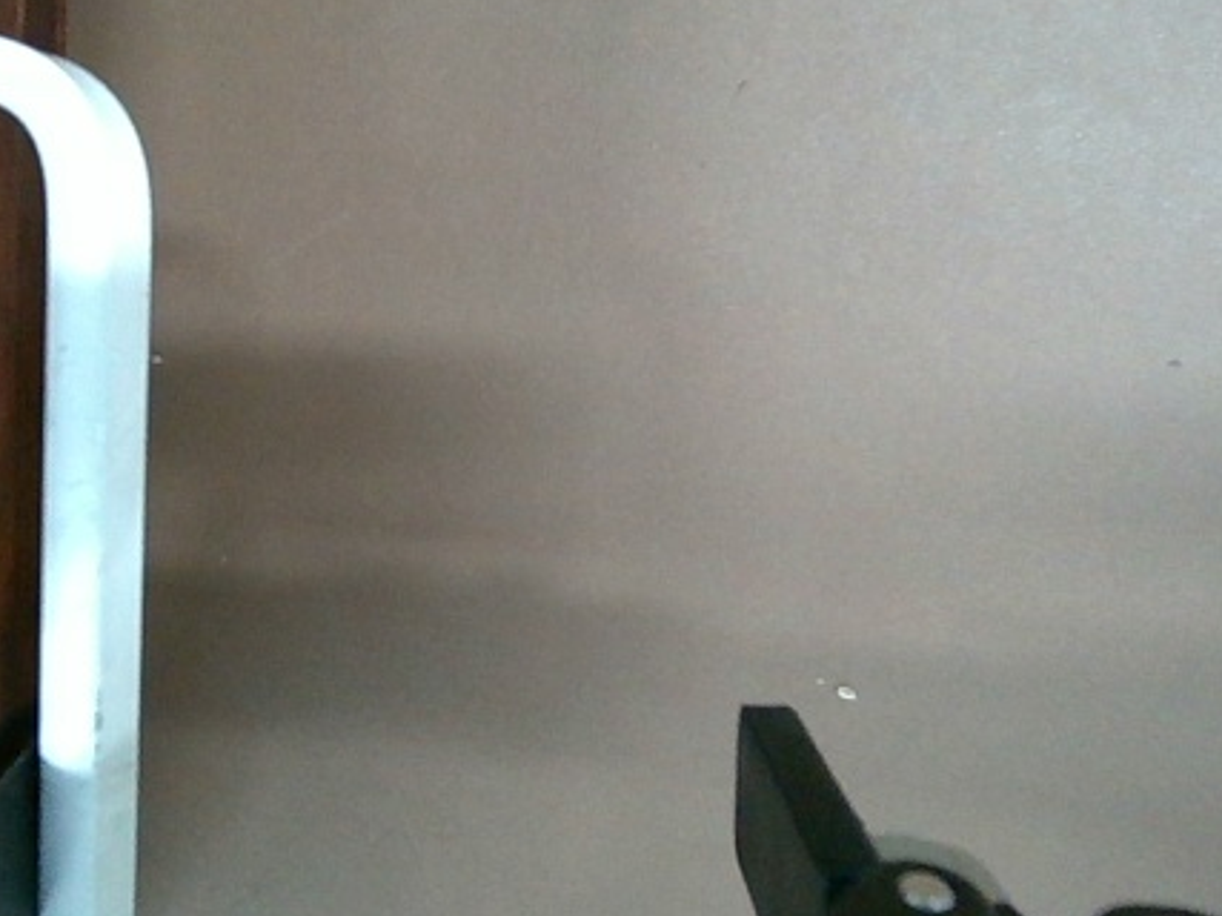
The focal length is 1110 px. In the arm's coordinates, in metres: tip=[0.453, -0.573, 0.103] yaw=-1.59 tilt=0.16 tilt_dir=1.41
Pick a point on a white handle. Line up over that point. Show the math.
White handle: pixel (87, 505)
Where the gripper would land: (511, 563)
Error right in the image ≈ -0.025 m
Error up in the image ≈ 0.048 m
Image right, in the arm's axes = (cos(yaw), sin(yaw)) = (cos(-1.59), sin(-1.59)) = (-0.019, -1.000)
Image up, in the arm's axes = (-sin(yaw), cos(yaw)) = (1.000, -0.019)
Move = error right * image right + error up * image up = -0.025 * (-0.019, -1.000) + 0.048 * (1.000, -0.019) = (0.048, 0.024) m
Target = tip + move = (0.453, -0.573) + (0.048, 0.024) = (0.501, -0.549) m
Distance to move = sqrt(0.048^2 + 0.024^2) = 0.054 m
Lined up already (within 0.02 m)? 0.054 >= 0.02, so no
